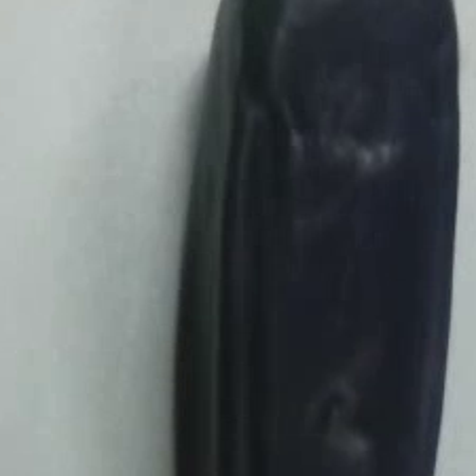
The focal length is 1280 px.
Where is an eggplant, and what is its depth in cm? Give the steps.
Pixel: (318, 373)
Opposite edges: (176, 368), (442, 385)
Size in the image = √((442 - 176)² + (385 - 368)²) = 267 px
Real size ≈ 4.3 cm
Distance from the camera = focal length · real size / size in the image = 1280 · 4.3 / 267 = 20.6 cm
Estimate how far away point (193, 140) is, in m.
0.23
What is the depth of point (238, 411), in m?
0.19
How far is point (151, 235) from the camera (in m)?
0.23
